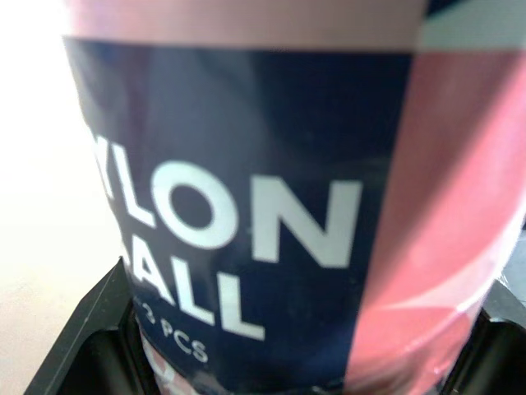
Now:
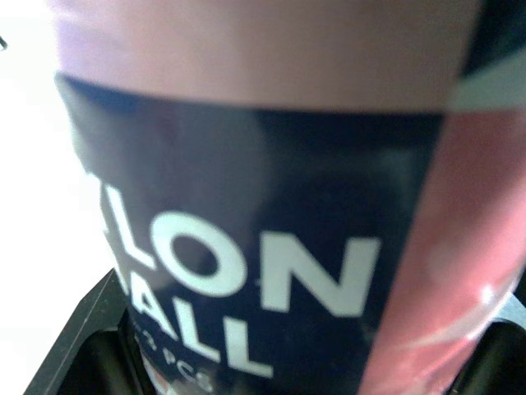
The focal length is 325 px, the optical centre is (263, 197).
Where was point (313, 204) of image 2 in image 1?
moved
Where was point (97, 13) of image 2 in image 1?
out of view
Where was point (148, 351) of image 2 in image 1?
on the gripper
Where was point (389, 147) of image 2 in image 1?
moved
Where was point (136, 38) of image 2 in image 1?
out of view
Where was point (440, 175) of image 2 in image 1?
moved
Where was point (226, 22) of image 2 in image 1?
out of view
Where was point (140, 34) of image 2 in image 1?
out of view
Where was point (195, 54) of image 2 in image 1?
out of view
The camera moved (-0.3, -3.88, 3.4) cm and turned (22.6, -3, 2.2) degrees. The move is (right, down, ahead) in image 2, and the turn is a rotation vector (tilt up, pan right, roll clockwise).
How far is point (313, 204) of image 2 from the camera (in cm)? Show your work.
Same point in image 1: it moved, so can't triangulate
Depth: about 3.1 cm
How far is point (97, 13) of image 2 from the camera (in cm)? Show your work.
Same point in image 1: out of view, so can't triangulate
Depth: about 2.9 cm
